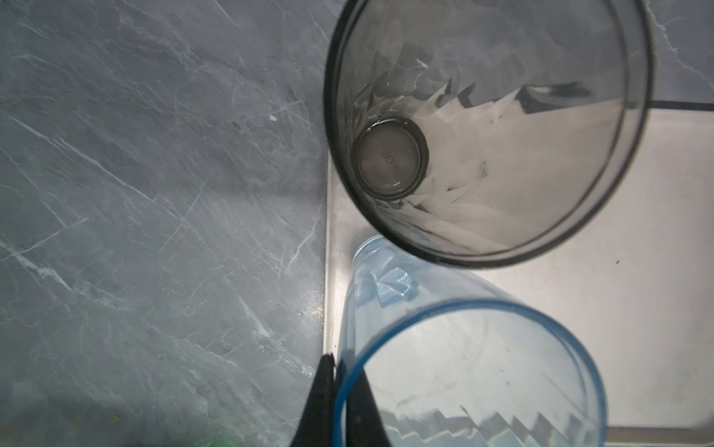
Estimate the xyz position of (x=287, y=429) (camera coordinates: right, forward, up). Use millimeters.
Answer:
(-53, 240, -182)

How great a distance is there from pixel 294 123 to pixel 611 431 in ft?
1.286

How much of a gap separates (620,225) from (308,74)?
282 mm

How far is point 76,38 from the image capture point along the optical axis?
19.1cm

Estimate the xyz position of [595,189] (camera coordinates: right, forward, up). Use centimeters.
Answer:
(6.8, 6.7, 0.9)

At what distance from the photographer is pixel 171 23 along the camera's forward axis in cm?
19.0

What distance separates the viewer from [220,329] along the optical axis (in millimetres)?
225

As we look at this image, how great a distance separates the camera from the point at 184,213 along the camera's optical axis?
210 mm

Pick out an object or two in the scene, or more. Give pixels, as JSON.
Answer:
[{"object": "smoky grey tumbler", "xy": [482, 135]}]

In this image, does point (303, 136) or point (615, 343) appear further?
point (615, 343)

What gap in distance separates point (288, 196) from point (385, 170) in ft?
0.269

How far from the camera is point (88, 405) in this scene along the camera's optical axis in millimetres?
236

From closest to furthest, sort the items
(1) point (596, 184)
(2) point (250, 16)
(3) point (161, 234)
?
(1) point (596, 184) < (2) point (250, 16) < (3) point (161, 234)

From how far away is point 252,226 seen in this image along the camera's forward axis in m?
0.212

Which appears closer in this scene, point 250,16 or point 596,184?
point 596,184

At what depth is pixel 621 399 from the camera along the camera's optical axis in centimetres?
23.2

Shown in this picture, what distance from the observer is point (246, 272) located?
21.8 centimetres

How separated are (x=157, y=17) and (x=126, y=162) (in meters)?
0.107
